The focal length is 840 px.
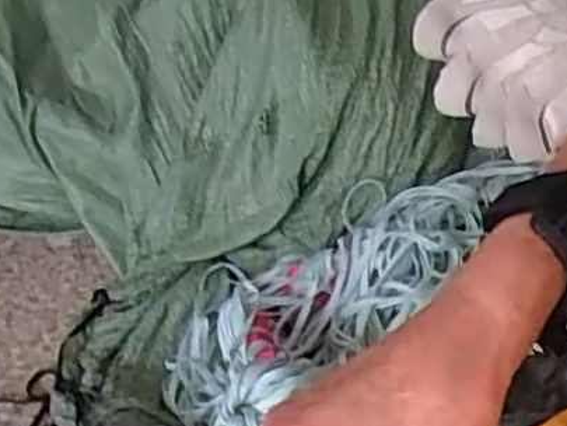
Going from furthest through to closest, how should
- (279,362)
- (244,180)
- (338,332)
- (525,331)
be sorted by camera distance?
(244,180)
(338,332)
(279,362)
(525,331)

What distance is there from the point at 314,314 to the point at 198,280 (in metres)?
0.160

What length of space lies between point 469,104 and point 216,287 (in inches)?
13.71

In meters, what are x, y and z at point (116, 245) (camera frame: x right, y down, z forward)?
(-0.198, 0.038, 1.055)

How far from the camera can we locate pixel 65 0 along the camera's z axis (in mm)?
962

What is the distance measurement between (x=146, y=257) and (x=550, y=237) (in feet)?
2.382

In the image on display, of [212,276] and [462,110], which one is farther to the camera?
[212,276]

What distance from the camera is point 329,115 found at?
33.90 inches

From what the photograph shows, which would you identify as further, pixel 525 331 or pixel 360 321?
pixel 360 321

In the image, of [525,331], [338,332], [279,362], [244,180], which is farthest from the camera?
[244,180]

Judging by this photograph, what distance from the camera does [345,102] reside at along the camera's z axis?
2.813 ft

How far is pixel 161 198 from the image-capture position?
3.302 ft

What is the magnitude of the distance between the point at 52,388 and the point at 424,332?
0.729m

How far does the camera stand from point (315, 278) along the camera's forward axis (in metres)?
0.853

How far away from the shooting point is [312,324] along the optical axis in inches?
34.00

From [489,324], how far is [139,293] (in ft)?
2.415

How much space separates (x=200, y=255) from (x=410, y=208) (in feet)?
0.846

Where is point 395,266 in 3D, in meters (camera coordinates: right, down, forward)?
(0.112, 0.054, 0.834)

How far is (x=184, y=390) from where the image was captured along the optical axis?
0.884 metres

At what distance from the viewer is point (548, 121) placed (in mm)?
799

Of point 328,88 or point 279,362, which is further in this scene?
point 328,88

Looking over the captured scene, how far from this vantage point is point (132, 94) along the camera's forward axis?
99.7cm

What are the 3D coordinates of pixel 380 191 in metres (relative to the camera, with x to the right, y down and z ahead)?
(0.104, -0.023, 0.899)
